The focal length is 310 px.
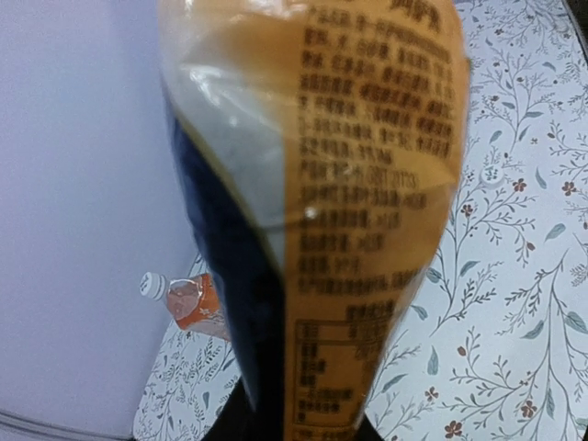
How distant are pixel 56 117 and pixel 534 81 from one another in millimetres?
803

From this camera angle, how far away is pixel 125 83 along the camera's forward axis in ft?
1.789

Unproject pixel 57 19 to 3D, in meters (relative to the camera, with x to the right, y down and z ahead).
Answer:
(-0.466, -0.393, 0.417)

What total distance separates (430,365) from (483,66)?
45.0 centimetres

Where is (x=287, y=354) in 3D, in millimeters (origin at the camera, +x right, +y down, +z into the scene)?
(-1, 19, 41)

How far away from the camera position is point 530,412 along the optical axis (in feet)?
0.626

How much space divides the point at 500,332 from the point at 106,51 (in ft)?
2.575

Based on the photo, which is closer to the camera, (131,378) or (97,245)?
(97,245)

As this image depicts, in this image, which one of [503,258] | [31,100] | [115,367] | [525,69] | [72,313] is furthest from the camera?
[115,367]

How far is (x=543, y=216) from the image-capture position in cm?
26.6

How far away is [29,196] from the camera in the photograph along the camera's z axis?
430 millimetres

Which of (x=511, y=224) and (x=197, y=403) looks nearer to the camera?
(x=511, y=224)

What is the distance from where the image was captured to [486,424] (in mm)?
213

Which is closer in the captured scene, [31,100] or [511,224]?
[511,224]

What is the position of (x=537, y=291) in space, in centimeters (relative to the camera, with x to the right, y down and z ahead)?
(24.6, 7.5, 24.1)

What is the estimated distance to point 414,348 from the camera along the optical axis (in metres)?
0.301

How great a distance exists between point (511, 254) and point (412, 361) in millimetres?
158

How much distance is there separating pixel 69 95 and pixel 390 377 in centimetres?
69.2

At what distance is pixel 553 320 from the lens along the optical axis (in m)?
0.218

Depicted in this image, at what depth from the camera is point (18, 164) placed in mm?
411

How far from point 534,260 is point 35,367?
2.660ft

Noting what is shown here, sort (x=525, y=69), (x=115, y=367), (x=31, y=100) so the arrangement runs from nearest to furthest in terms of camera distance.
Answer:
(x=525, y=69), (x=31, y=100), (x=115, y=367)

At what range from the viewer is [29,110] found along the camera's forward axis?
1.359 ft
